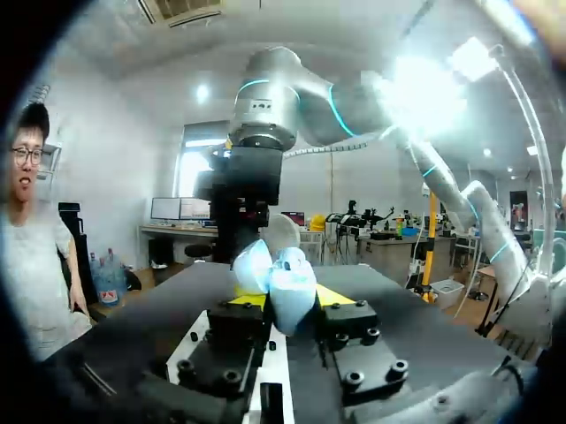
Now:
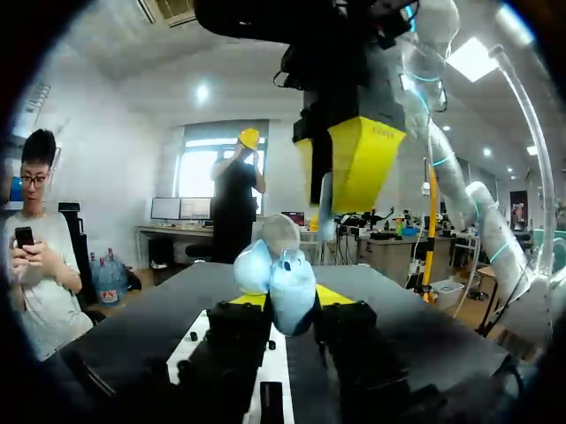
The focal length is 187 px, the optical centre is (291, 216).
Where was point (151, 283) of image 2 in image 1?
[151, 283]
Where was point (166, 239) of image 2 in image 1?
[166, 239]
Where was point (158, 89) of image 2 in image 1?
[158, 89]
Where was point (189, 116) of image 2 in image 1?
[190, 116]
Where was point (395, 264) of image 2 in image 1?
[395, 264]
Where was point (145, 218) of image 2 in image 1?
[145, 218]
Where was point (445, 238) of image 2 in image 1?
[445, 238]
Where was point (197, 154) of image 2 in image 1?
[197, 154]
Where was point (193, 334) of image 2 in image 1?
[193, 334]
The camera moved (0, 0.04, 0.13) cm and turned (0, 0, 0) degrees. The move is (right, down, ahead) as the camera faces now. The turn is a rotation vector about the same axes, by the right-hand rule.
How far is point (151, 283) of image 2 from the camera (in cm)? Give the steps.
Match in image 1: (151, 283)
Lens distortion: too large to triangulate
Depth by eye ≈ 178.0 cm
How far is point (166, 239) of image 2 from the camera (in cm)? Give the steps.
Match in image 1: (166, 239)
Lens distortion: too large to triangulate
Depth by eye ≈ 242.7 cm
